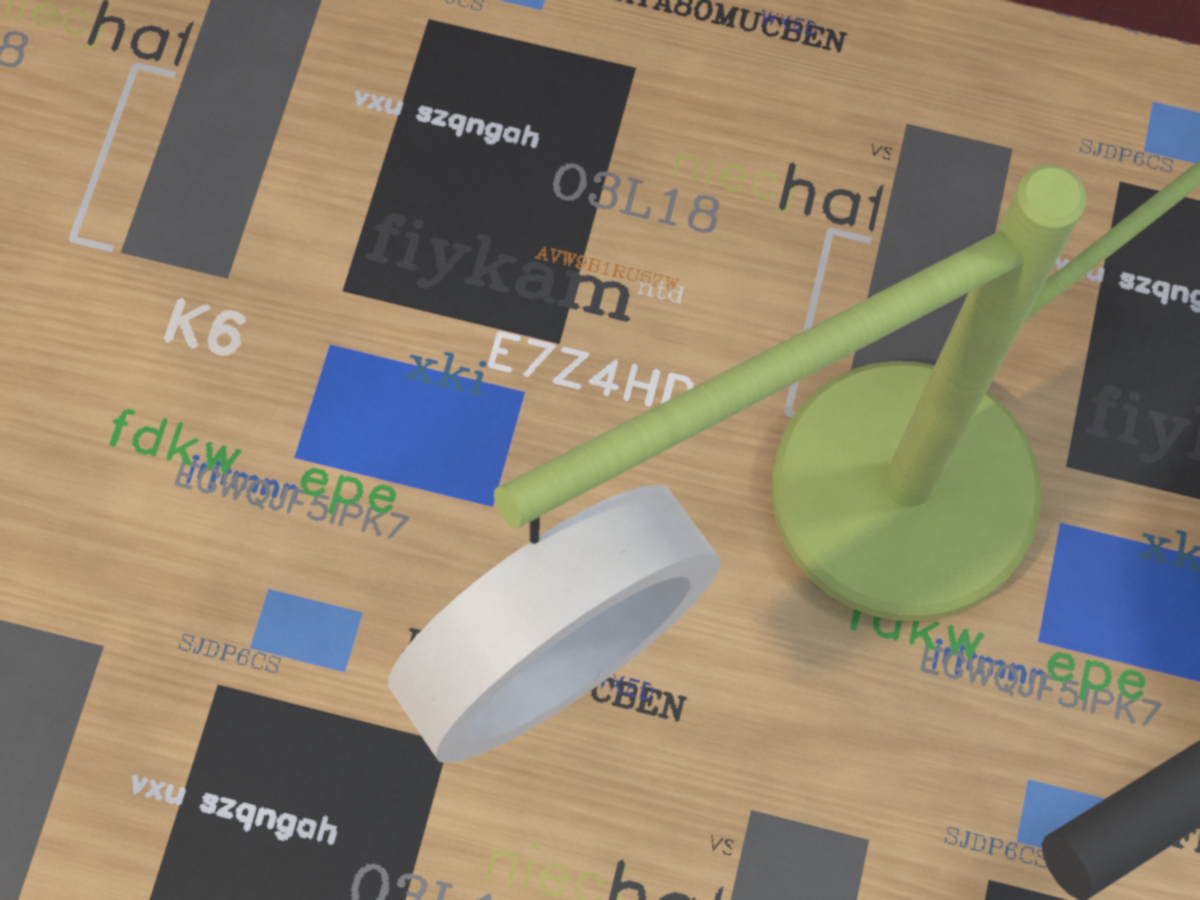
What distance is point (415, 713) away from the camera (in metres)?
0.602

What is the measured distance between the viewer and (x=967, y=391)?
71.3cm

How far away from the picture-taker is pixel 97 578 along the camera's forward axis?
2.690 feet

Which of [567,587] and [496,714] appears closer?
[567,587]

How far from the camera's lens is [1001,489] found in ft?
2.715

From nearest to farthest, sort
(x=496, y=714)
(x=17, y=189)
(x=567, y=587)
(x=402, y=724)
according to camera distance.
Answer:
1. (x=567, y=587)
2. (x=496, y=714)
3. (x=402, y=724)
4. (x=17, y=189)

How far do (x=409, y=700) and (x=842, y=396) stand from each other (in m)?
0.291

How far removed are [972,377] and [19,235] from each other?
387mm

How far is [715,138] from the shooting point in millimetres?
890

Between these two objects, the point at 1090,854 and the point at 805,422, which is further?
the point at 805,422

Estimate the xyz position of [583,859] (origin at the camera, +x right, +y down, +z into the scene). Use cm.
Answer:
(-0.6, 14.6, 79.0)

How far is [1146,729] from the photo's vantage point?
2.666 feet

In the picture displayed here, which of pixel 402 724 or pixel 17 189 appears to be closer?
pixel 402 724

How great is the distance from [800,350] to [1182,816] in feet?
0.660

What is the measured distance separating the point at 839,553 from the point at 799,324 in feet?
0.325

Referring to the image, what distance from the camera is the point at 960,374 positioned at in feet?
2.305

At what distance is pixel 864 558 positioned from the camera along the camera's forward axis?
0.817 metres

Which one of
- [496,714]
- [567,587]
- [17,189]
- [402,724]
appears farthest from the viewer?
[17,189]

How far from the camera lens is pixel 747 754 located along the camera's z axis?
31.69 inches

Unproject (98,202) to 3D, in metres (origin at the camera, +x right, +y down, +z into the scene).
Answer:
(-0.198, -0.097, 0.872)

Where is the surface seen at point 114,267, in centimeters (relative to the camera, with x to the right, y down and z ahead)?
(-18.9, -7.1, 86.3)

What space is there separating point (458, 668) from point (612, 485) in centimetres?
26.4

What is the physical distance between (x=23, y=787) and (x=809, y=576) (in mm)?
296
